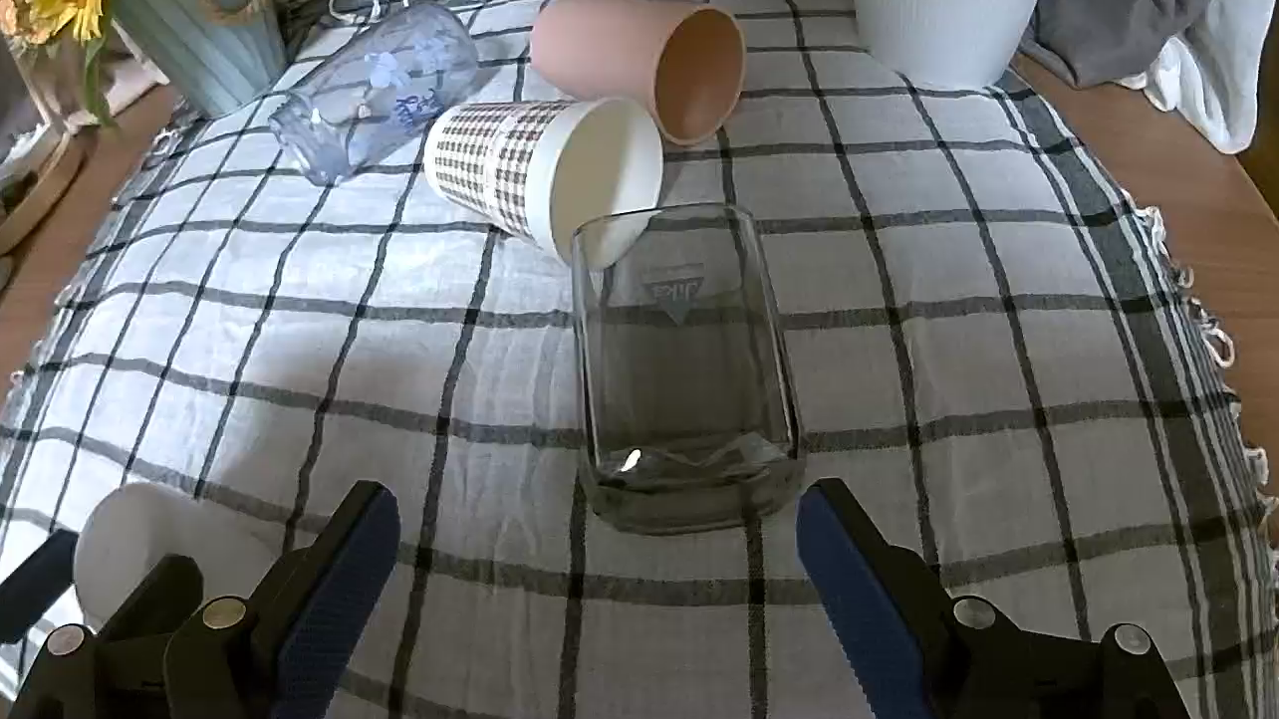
The actual length of the checked paper cup at pixel (535, 167) is close to 0.103 meters.
Measured in 3D, the distance from the pink cup at pixel (596, 46) to the sunflower pot at pixel (197, 10) is 0.327 meters.
The depth at the pink cup at pixel (596, 46) is 0.278 meters.
